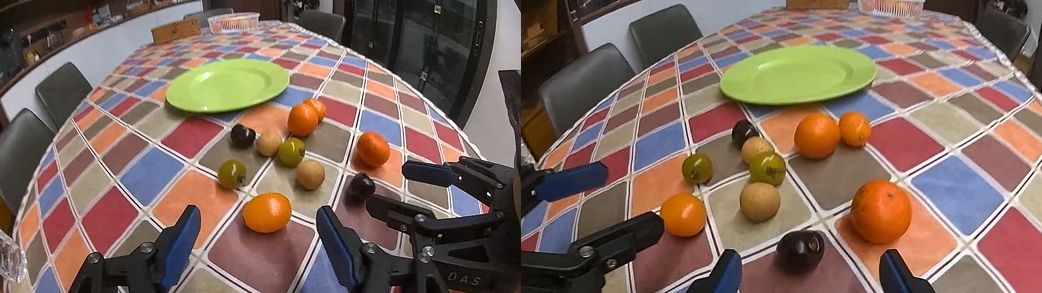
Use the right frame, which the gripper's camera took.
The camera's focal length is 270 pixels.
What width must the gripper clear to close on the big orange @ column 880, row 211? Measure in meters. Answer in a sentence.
In reality, the big orange @ column 880, row 211 is 0.039 m wide.
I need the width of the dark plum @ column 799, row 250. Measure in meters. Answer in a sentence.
The span of the dark plum @ column 799, row 250 from edge to edge is 0.028 m.
